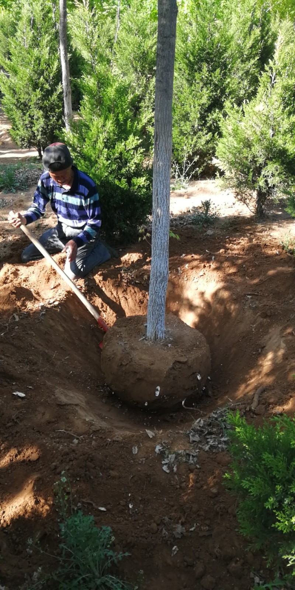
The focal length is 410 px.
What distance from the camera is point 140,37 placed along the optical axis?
11.4 meters

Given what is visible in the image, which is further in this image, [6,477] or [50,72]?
[50,72]

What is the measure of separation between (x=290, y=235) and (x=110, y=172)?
268 cm

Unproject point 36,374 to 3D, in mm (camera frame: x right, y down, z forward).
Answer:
(-1019, 728, 3771)

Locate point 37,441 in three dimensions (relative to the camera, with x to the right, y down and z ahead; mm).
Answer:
(-810, 1082, 3025)

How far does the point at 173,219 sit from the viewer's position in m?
6.68

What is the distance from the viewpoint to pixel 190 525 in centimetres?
258

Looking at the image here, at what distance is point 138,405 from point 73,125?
13.3 ft

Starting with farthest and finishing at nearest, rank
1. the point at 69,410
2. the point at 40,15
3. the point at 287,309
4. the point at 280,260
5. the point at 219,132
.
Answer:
the point at 40,15 → the point at 219,132 → the point at 280,260 → the point at 287,309 → the point at 69,410

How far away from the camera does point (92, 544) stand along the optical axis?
223 cm

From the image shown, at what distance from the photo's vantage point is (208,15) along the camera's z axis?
27.4ft

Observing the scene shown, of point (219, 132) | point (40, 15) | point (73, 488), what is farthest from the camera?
point (40, 15)

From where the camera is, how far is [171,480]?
2875mm

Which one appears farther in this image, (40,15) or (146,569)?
(40,15)

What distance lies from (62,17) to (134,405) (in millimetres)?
7995

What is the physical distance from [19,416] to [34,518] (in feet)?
2.78

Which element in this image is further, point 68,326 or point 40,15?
point 40,15

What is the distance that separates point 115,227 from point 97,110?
5.10 feet

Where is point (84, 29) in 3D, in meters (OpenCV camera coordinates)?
(-0.99, -4.17, 6.45)

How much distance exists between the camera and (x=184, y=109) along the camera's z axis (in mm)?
8633

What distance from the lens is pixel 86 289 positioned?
5.21m

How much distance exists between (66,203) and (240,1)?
33.2 feet

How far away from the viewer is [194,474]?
2885 millimetres
